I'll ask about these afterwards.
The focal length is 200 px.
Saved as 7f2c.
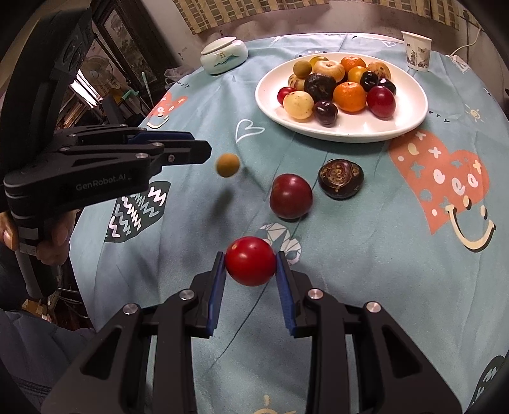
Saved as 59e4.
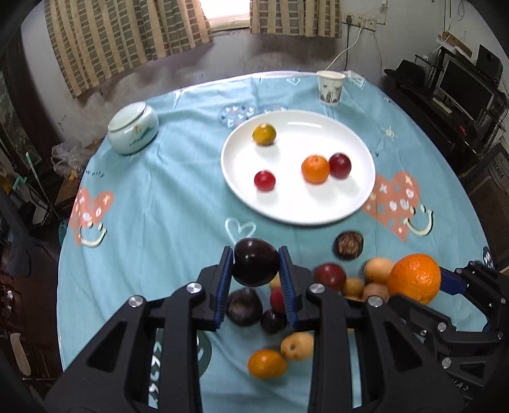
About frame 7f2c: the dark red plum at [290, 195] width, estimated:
1.5 inches
